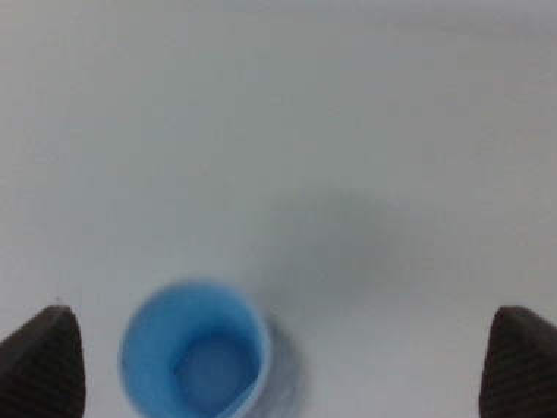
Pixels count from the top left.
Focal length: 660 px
<question>Sideways distance, fingertips to the cup at (x=192, y=361)?</question>
<answer>left: 3.5cm</answer>
<question>How much more forward travel do the fingers need to be level with the cup at (x=192, y=361)?</question>
<answer>21.2cm</answer>
